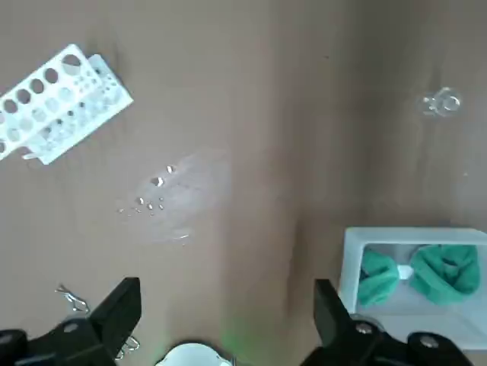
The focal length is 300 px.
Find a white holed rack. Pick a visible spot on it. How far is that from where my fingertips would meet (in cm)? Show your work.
Where the fingertips would meet: pixel (229, 283), depth ~ 15.6 cm
White holed rack: pixel (73, 94), depth ~ 45.9 cm
Forward = object depth - fingertip depth = 45.9 - 15.6 = 30.3 cm
Right of the fingertips ~ -26.0 cm
Down from the fingertips ~ -19.5 cm
Straight-line distance = sqrt(forward**2 + right**2 + down**2) = sqrt(30.3**2 + (-26.0)**2 + (-19.5)**2) = 44.4 cm
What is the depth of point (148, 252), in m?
0.643
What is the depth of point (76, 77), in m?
0.452
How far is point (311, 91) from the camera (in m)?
0.568
